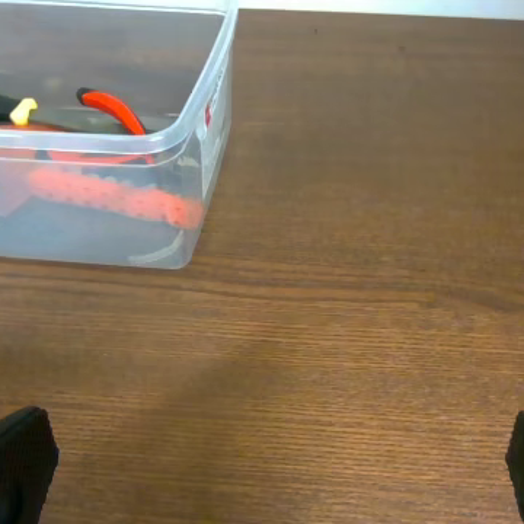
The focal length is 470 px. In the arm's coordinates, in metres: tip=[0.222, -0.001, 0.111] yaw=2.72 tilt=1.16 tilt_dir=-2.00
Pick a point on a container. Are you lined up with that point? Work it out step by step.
Container: pixel (92, 197)
Going straight down, the gripper lands: below the picture
Error right in the picture: about -0.093 m
Error up in the picture: about 0.140 m
Picture right, in the arm's axes = (cos(yaw), sin(yaw)) = (cos(2.72), sin(2.72)) = (-0.912, 0.409)
Picture up, in the arm's axes = (-sin(yaw), cos(yaw)) = (-0.409, -0.912)
Move = error right * picture right + error up * picture up = -0.093 * (-0.912, 0.409) + 0.140 * (-0.409, -0.912) = (0.028, -0.166) m
Target = tip + move = (0.222, -0.001) + (0.028, -0.166) = (0.250, -0.167) m
Distance to move = sqrt(0.028^2 + (-0.166)^2) = 0.168 m
Lined up (within 0.02 m)? 0.168 >= 0.02, so no
